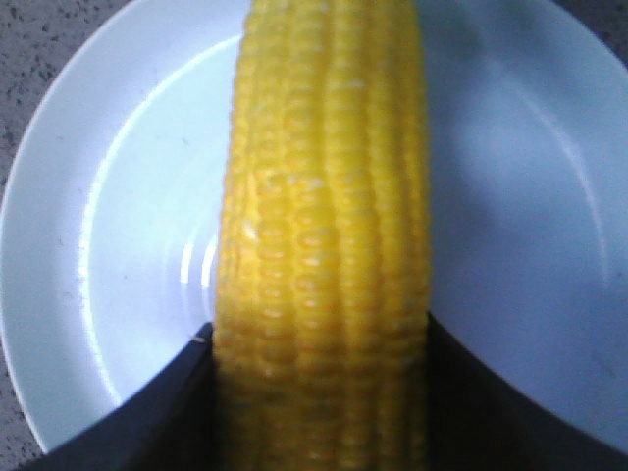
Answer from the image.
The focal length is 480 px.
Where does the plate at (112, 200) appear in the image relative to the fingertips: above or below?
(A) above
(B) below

A

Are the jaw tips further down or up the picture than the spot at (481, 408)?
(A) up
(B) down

A

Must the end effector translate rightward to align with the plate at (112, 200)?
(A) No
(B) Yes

A

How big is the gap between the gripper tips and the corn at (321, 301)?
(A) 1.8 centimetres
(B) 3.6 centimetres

B

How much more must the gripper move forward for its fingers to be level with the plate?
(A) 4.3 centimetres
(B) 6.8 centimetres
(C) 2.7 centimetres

A

